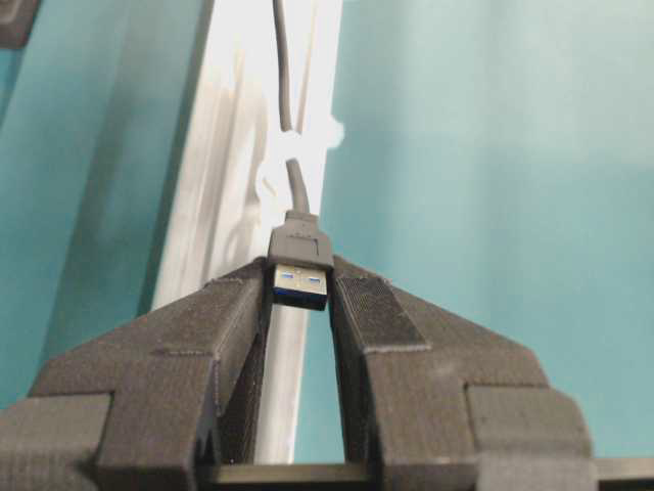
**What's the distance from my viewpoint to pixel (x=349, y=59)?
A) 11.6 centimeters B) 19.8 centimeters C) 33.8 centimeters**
C

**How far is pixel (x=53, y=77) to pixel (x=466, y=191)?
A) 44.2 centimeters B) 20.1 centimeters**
B

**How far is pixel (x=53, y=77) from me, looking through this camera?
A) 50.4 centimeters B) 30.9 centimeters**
B

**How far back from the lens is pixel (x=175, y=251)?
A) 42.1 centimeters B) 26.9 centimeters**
B

